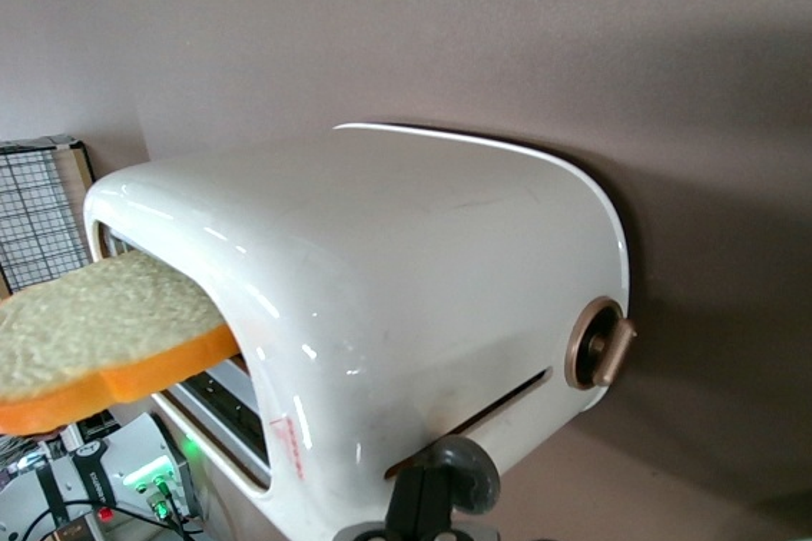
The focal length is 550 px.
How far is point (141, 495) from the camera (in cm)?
100.7
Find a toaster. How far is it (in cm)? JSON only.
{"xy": [418, 285], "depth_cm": 16.2}
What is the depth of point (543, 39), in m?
0.243
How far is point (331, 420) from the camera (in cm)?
15.0
